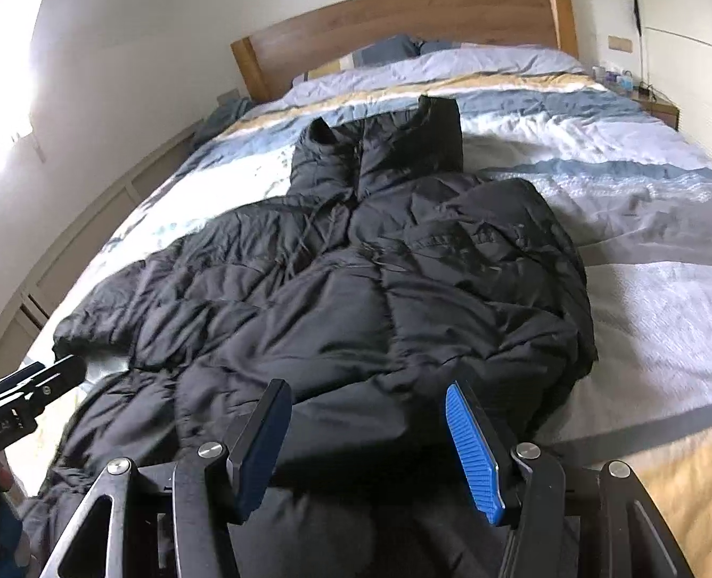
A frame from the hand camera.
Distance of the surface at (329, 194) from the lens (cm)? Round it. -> 46
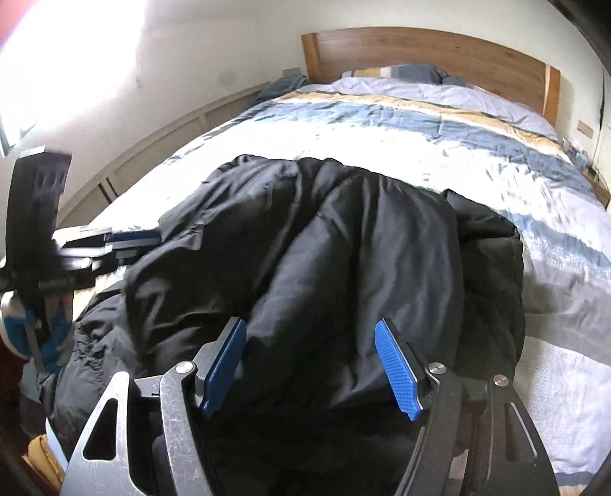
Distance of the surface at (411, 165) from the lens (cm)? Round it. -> 46
